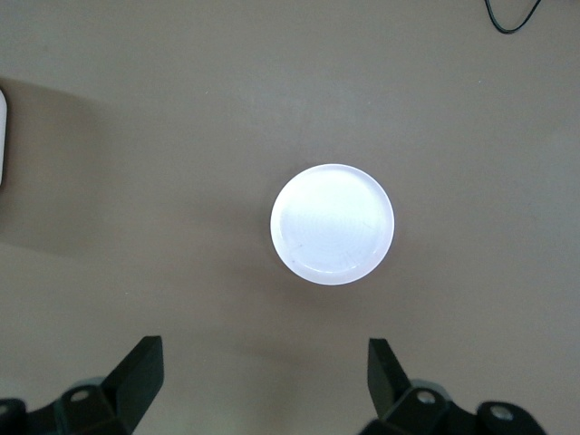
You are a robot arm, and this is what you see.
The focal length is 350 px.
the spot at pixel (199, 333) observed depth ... 59 cm.
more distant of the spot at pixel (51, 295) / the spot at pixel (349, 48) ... The spot at pixel (51, 295).
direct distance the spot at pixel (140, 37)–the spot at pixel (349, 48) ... 31 cm.
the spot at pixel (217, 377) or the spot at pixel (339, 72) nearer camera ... The spot at pixel (339, 72).
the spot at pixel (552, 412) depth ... 58 cm.
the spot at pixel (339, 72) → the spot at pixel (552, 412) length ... 65 cm.
